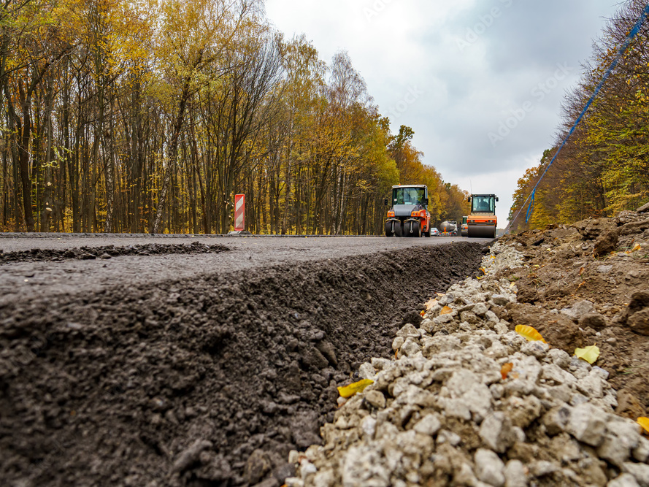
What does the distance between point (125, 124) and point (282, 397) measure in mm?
20387

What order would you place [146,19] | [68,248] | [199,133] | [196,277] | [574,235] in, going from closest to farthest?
1. [196,277]
2. [68,248]
3. [574,235]
4. [146,19]
5. [199,133]

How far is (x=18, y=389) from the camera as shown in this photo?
1.03m

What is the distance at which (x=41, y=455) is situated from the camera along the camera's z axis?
983 millimetres

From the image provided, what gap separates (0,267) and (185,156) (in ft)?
64.5

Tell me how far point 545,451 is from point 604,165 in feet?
72.6

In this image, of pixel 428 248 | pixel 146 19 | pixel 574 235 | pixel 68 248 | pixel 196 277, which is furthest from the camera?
pixel 146 19

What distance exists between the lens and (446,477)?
1089 millimetres

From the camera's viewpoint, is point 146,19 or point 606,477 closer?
point 606,477

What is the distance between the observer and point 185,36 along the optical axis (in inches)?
528

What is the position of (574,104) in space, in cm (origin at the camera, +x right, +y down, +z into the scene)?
(1494, -831, 1918)

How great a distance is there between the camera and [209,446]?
1262 mm

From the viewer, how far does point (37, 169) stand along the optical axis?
15946 millimetres

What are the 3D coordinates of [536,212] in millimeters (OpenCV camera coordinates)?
(24558, -3550, 37248)

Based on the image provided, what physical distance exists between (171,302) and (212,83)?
14098 millimetres

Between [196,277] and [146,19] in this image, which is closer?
[196,277]

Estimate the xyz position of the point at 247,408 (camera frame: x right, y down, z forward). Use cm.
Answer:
(-35, 74, 148)

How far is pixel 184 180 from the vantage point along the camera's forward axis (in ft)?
86.8

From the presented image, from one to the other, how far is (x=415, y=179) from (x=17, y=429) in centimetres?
4124

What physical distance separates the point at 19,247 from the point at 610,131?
19.4 meters

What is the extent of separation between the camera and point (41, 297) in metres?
1.33

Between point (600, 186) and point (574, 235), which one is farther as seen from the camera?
point (600, 186)

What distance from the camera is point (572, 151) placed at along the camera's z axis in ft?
72.5
